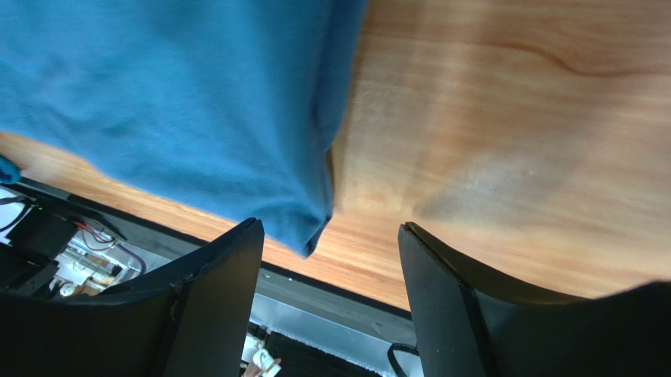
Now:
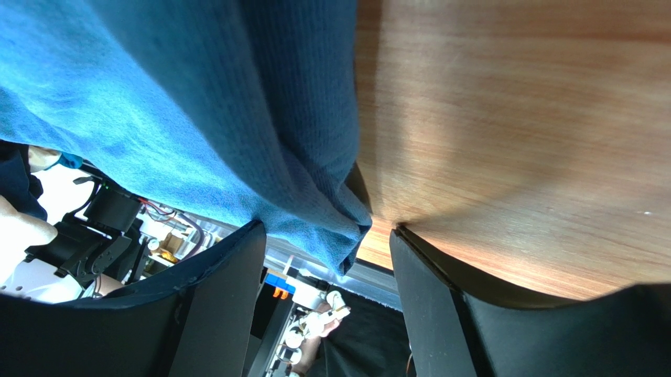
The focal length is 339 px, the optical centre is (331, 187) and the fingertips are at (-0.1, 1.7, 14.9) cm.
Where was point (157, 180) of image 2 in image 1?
[145, 164]
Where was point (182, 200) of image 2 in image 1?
[164, 187]
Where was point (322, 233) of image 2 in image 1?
[298, 213]
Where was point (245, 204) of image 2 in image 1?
[228, 189]
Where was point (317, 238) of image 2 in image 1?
[287, 221]
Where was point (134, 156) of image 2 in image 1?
[133, 137]
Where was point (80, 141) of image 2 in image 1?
[75, 124]
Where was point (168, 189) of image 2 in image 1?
[153, 174]
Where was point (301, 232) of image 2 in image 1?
[271, 216]
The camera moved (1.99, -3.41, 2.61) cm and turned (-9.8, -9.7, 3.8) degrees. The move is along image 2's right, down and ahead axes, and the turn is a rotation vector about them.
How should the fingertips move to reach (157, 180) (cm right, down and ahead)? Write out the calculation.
Same point in image 1: (145, 164)
Lens distortion: small
Corrected for the turn = (145, 164) rotated by (9.8, 9.7, -3.8) degrees = (208, 118)
Parallax in y = 118 − 180 = -62 px
Pixels from centre = 118 − 187 = -69 px
Depth = (focal length × move down − pixels from centre × move ahead) / parallax = (339 × (-3.41) − (-69) × 2.61) / (-62) = (-1155.99 − (-180.09)) / (-62) = -975.9 / (-62) = 15.7 cm
Right of the camera = (x − centre x) × depth / focal length = (157 − 331) × 15.7 / 339 = -8.1 cm
Down from the camera = (y − centre y) × depth / focal length = (180 − 187) × 15.7 / 339 = -0.3 cm
Offset = (right, down, depth) − fingertips = (-8.1, -0.3, 15.7) − (-0.1, 1.7, 14.9) = (-8.0, -2.0, 0.8) cm
Between the fingers? no
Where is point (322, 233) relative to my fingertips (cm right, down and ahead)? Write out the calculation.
Same point in image 1: (298, 213)
Lens distortion: small
Corrected for the turn = (298, 213) rotated by (9.8, 9.7, -3.8) degrees = (355, 155)
Parallax in y = 155 − 233 = -78 px
Pixels from centre = 155 − 187 = -32 px
Depth = (focal length × move down − pixels from centre × move ahead) / parallax = (339 × (-3.41) − (-32) × 2.61) / (-78) = (-1155.99 − (-83.52)) / (-78) = -1072.47 / (-78) = 13.7 cm
Right of the camera = (x − centre x) × depth / focal length = (322 − 331) × 13.7 / 339 = -0.4 cm
Down from the camera = (y − centre y) × depth / focal length = (233 − 187) × 13.7 / 339 = 1.9 cm
Offset = (right, down, depth) − fingertips = (-0.4, 1.9, 13.7) − (-0.1, 1.7, 14.9) = (-0.3, 0.2, -1.2) cm
Between the fingers? yes
